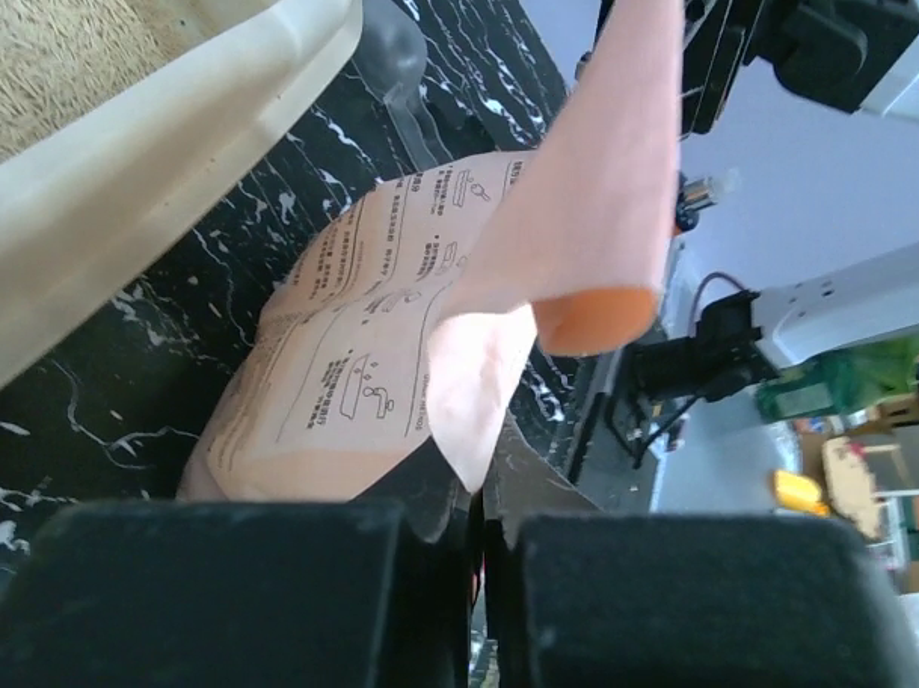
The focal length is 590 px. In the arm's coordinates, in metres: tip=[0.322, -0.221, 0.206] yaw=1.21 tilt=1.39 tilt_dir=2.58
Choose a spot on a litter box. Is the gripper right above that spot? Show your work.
Litter box: pixel (101, 196)
Where the gripper would land: (183, 488)
Gap right in the picture ~ -0.082 m
Gap up in the picture ~ 0.051 m
Picture right, in the arm's axes = (cos(yaw), sin(yaw)) = (cos(1.21), sin(1.21)) = (0.353, 0.936)
Picture up, in the arm's axes = (-sin(yaw), cos(yaw)) = (-0.936, 0.353)
Move = gap right * picture right + gap up * picture up = -0.082 * (0.353, 0.936) + 0.051 * (-0.936, 0.353) = (-0.077, -0.059) m
Goal = tip + move = (0.322, -0.221) + (-0.077, -0.059) = (0.245, -0.280) m
Length of the move = sqrt((-0.077)**2 + (-0.059)**2) = 0.097 m
Lined up (within 0.02 m)? 0.097 >= 0.02, so no
